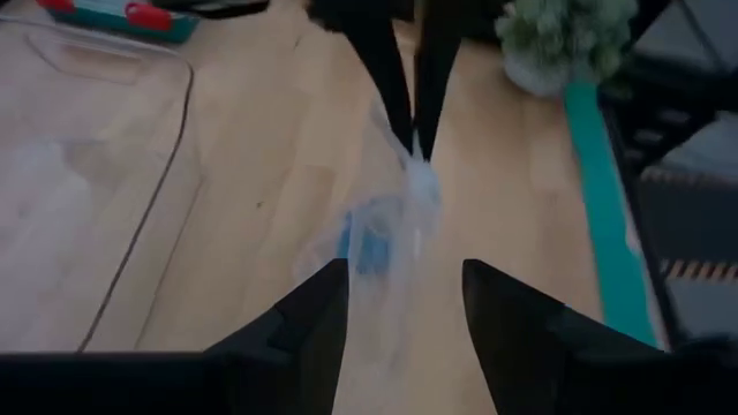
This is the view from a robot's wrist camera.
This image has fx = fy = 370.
Is the surface at 559,329 located more distant from the camera compared to the surface at 550,218? Write 1 for yes and 0 for no.
0
Which is nearer to the camera, would you say: the surface at 507,96 or the surface at 520,302?
the surface at 520,302
What depth would a depth sensor at the camera report for the surface at 164,243? Measure in cm.
30.2 cm
please estimate depth for the surface at 608,309
Measure in cm.
35.5 cm
